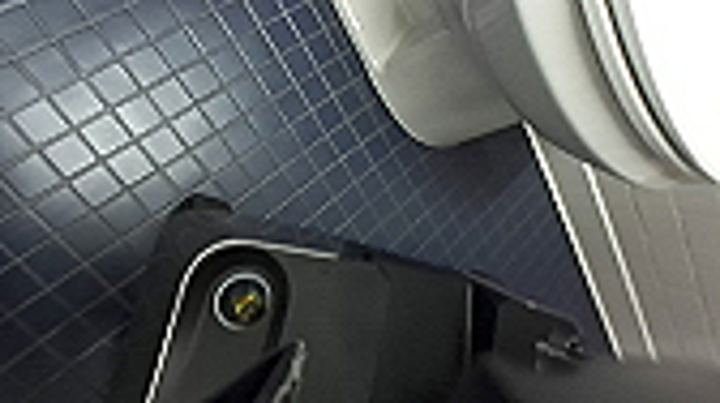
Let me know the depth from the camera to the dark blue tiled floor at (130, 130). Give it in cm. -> Its depth is about 53.5 cm.
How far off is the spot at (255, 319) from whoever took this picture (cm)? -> That's 37.2 cm.
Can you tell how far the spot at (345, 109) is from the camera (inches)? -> 26.8 in or so.
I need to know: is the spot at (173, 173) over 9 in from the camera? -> yes
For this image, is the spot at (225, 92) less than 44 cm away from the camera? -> no
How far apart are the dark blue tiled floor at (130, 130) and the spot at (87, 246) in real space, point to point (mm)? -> Looks like 167 mm.
